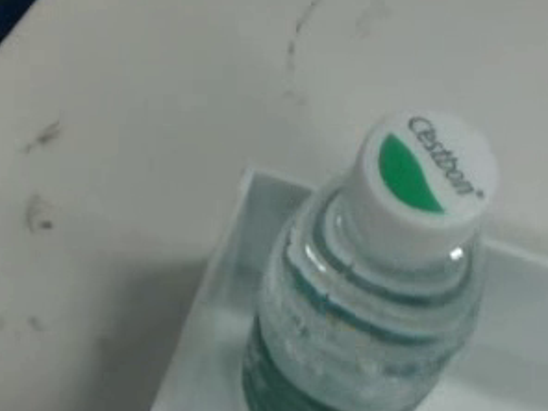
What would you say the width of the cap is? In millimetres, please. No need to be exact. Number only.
32
